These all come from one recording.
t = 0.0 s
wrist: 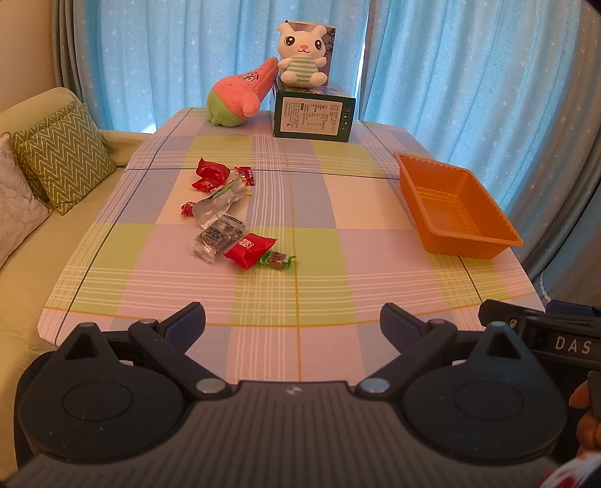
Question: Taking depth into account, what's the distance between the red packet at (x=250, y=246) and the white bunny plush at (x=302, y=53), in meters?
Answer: 0.525

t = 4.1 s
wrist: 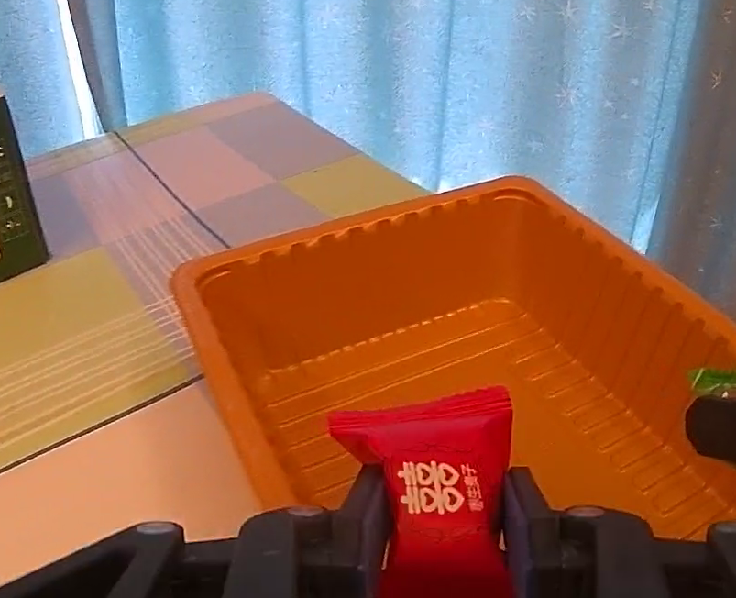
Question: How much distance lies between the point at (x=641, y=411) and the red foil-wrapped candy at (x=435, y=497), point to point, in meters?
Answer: 0.220

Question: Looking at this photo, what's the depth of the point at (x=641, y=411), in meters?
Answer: 0.321

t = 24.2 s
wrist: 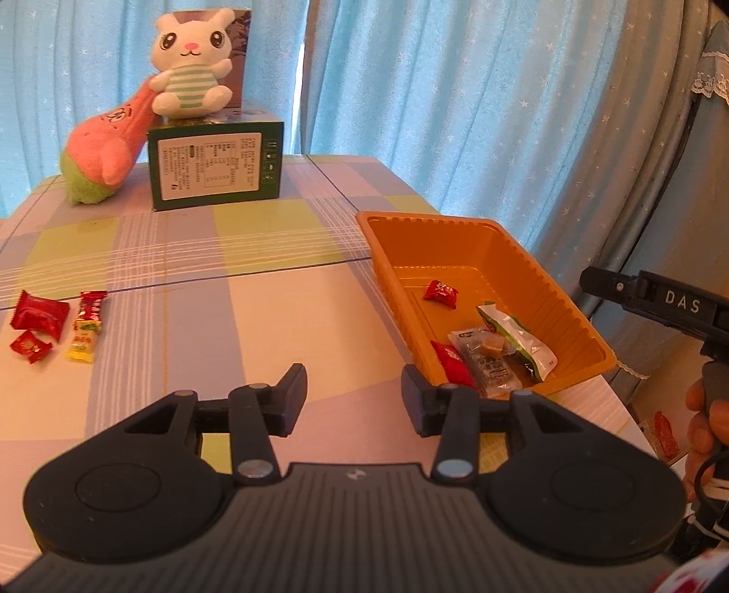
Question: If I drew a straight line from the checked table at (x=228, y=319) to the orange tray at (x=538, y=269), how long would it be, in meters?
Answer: 0.357

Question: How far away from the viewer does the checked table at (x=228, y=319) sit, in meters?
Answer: 0.319

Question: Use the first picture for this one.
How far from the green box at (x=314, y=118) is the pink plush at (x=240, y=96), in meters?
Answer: 0.203

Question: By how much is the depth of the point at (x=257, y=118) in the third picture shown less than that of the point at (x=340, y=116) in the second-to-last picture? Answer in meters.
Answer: 0.374

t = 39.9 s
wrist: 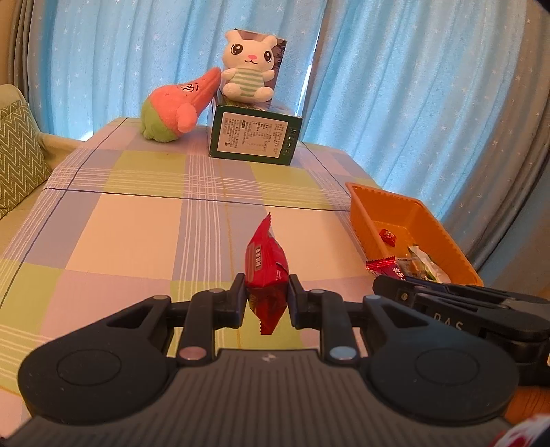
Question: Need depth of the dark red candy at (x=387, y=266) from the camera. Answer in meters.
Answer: 0.212

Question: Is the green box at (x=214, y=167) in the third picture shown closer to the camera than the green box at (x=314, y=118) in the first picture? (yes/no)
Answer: Yes

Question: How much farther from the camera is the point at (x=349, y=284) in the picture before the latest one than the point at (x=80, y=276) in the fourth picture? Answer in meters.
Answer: 0.147

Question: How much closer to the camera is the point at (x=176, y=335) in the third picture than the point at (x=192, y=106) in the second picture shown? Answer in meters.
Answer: 0.485

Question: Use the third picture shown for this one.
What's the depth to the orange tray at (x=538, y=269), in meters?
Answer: 0.376

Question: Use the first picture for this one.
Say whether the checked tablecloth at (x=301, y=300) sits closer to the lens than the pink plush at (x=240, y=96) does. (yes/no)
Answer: Yes

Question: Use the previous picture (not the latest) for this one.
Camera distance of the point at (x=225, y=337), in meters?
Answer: 0.301

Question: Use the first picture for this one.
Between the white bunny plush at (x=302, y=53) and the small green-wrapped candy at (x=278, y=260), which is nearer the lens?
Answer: small green-wrapped candy

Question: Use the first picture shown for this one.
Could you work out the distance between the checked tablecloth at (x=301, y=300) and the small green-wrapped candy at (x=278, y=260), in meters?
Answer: 0.063

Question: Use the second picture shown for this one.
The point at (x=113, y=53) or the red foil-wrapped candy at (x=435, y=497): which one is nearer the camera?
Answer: red foil-wrapped candy at (x=435, y=497)

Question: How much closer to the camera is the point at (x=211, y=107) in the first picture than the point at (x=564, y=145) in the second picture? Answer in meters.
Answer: 0.215

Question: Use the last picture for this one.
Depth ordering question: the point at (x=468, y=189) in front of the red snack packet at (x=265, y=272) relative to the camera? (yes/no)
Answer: No

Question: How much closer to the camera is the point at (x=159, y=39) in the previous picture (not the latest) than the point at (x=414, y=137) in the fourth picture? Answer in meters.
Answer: 0.542

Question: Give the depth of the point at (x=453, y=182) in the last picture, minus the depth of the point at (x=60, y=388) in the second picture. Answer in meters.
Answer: 0.533

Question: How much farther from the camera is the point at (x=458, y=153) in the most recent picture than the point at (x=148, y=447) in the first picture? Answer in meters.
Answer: 0.799

